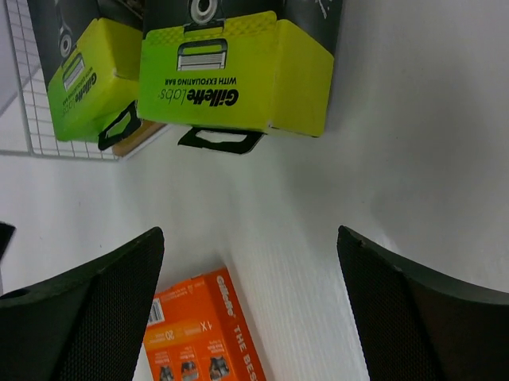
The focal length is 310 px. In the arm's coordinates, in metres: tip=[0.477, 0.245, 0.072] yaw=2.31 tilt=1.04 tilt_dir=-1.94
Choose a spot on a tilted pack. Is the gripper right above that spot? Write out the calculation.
Tilted pack: at (231, 71)
Going straight down, the gripper lands at: (305, 225)
Gap right in the image ≈ -0.004 m
Gap up in the image ≈ 0.078 m
Image right, in the arm's axes = (cos(yaw), sin(yaw)) = (cos(2.31), sin(2.31)) = (-0.674, 0.739)
Image up, in the arm's axes = (-sin(yaw), cos(yaw)) = (-0.739, -0.674)
Move = gap right × image right + gap up × image up = -0.004 × (-0.674, 0.739) + 0.078 × (-0.739, -0.674) = (-0.055, -0.056) m
New position = tip + move = (0.477, 0.245) + (-0.055, -0.056) = (0.422, 0.189) m
Length of the move = √((-0.055)² + (-0.056)²) = 0.078 m
Lined up (within 0.02 m)? 0.078 ≥ 0.02, so no
